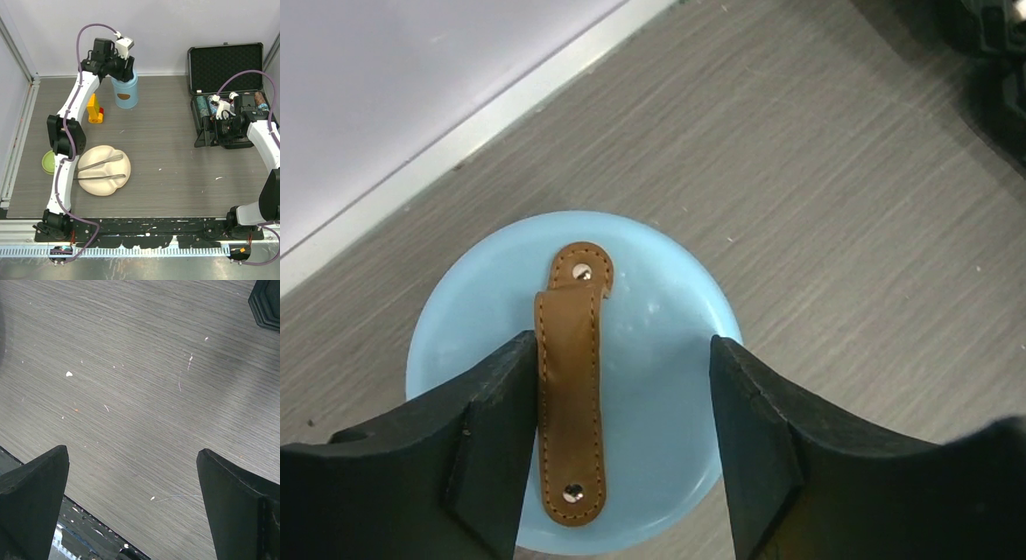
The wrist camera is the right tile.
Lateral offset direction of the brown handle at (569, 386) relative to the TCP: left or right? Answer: The lateral correction needed for the brown handle at (569, 386) is to the left.
